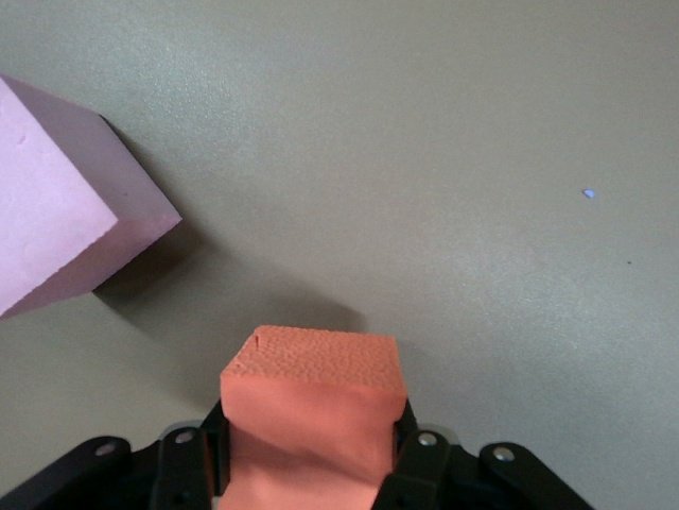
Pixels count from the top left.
the depth at the pink block at (63, 202)? Tell me briefly.
Answer:
Looks like 13.8 cm.
Depth-wise, which is further back, the orange block at (313, 405) or the spot at pixel (587, 244)? Tell me briefly.
Answer:
Looks like the spot at pixel (587, 244).
Let me check the distance from the pink block at (63, 202) to the orange block at (313, 405). Tell me briefly.
Answer:
Best guess: 10.8 cm.
If I'm looking through this camera, how far away is the spot at pixel (654, 269)? Tell me briefly.
Answer:
20.0 cm or so.
Estimate the true distance between the spot at pixel (654, 269) and the spot at pixel (587, 244). Tell me briefly.
Answer:
Approximately 3.6 cm.
Can you tell me which is farther away, the spot at pixel (646, 478) or the spot at pixel (375, 476)? Tell me briefly.
Answer:
It's the spot at pixel (646, 478).
Need depth of the spot at pixel (587, 344) from the camera. Tell me briefly.
Answer:
Approximately 20.4 cm.
Report the point-to-point distance between the spot at pixel (646, 478) and the spot at pixel (375, 476). Tell me briefly.
Answer:
I'd say 17.5 cm.
